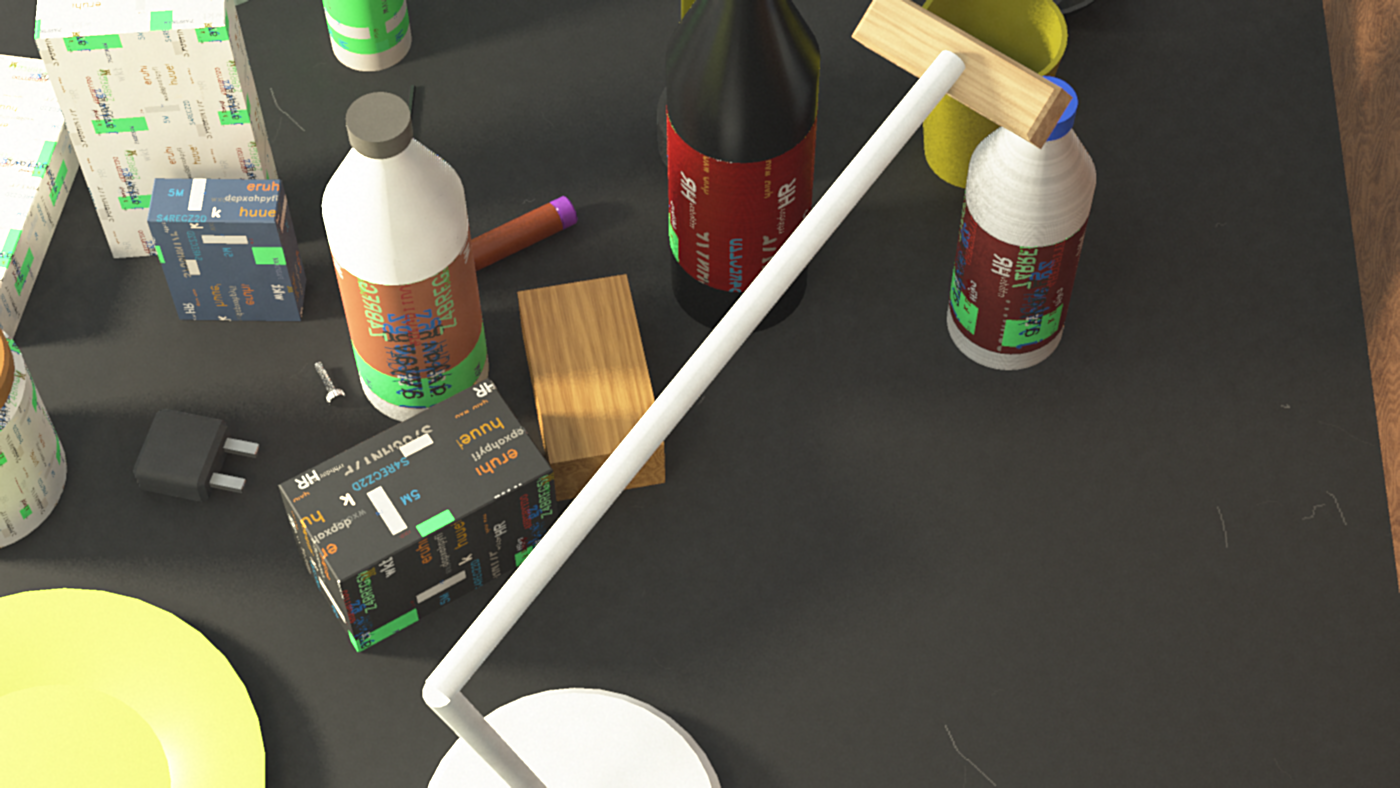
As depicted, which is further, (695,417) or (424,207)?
(695,417)

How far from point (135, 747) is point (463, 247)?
0.29 m

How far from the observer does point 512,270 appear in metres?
1.31

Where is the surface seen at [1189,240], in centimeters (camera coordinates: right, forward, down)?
(27.5, 132.4, -8.6)

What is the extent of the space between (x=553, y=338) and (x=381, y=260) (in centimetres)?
13.7

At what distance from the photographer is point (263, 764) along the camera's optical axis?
1136 millimetres

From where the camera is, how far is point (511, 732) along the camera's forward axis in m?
1.14

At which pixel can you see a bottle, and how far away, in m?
(404, 263), 1.138 m

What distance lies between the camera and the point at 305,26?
141.2 cm

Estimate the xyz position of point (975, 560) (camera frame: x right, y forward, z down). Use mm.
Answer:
(142, 1214, 86)

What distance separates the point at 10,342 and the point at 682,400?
1.391ft

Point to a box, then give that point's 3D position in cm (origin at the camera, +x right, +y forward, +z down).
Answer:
[152,101], at (-28.2, 121.1, -15.0)

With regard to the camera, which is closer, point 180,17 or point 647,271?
point 180,17

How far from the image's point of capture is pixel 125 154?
124.4 centimetres

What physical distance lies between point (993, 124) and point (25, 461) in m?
0.54

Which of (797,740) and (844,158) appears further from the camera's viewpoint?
(844,158)

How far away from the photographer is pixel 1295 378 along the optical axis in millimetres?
1274

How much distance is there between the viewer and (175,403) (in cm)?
126.7

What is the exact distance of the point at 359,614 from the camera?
1157 mm
